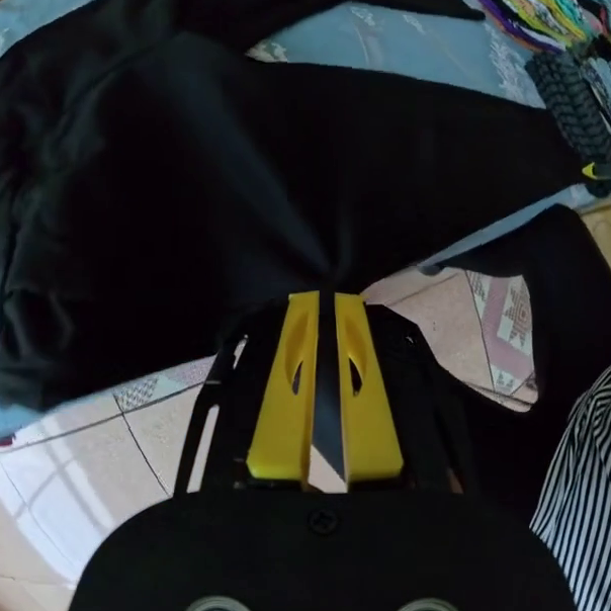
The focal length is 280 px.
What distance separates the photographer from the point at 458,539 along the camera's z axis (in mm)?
39

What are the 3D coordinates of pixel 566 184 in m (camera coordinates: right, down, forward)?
(0.527, -0.250, 0.389)

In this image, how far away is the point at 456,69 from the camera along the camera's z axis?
346mm

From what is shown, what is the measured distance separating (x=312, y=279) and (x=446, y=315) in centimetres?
87.5

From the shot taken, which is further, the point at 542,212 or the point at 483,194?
the point at 542,212

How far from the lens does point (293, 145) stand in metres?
0.250

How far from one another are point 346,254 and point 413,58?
1.195 ft

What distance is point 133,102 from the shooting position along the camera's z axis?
19.5cm

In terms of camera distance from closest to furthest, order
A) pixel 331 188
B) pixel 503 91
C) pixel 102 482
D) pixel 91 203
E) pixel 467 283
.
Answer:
pixel 91 203
pixel 331 188
pixel 503 91
pixel 102 482
pixel 467 283

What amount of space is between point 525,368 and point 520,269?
92.1 centimetres

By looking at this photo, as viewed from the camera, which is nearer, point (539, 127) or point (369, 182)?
point (369, 182)

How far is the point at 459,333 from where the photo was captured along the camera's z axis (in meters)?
0.982

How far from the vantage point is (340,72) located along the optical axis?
27.8 cm

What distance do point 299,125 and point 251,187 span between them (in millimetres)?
91

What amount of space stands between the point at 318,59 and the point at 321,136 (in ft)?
0.468

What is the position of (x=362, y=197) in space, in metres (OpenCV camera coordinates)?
(0.057, -0.111, 0.274)

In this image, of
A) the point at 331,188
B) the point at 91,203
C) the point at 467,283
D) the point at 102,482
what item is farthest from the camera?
the point at 467,283

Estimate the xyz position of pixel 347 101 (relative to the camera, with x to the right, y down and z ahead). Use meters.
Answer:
(0.045, -0.235, 0.276)

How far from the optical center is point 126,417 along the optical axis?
2.246ft

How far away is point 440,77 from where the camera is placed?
0.332m

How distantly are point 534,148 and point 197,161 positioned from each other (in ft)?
1.847

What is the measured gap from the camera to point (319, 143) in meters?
0.263

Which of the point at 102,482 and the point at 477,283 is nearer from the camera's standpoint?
the point at 102,482
